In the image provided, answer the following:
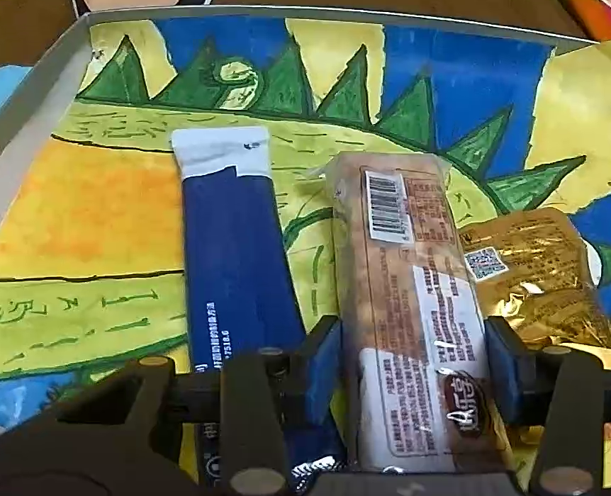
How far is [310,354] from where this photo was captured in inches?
4.64

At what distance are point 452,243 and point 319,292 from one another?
5.2 cm

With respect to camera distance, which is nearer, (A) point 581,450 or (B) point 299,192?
(A) point 581,450

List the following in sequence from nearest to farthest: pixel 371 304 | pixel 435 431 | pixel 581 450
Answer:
pixel 581 450
pixel 435 431
pixel 371 304

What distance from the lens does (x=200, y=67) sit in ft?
0.895

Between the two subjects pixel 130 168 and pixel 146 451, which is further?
pixel 130 168

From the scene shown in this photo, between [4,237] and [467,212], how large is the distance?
20.2 cm

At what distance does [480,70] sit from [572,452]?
9.82 inches

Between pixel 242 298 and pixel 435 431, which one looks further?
pixel 242 298

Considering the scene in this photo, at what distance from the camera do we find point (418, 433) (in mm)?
120

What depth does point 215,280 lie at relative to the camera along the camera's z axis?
0.599 feet

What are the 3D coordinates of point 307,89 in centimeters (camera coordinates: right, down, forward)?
(0.0, -8.2, 26.6)

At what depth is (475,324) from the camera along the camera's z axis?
140mm

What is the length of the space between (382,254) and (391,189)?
0.031 meters

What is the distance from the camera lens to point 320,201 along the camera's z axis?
219 millimetres

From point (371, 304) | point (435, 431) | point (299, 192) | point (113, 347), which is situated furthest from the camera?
point (299, 192)

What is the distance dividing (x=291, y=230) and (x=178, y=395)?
11.7 centimetres

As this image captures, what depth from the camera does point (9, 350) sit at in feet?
0.559

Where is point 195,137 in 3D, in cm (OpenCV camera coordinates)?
(-5.2, -4.9, 23.4)

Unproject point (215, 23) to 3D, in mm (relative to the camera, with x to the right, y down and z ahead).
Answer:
(-55, -123, 272)

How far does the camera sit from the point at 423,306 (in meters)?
0.144

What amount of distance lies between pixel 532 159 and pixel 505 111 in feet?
0.121

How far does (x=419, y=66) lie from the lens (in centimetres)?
27.0
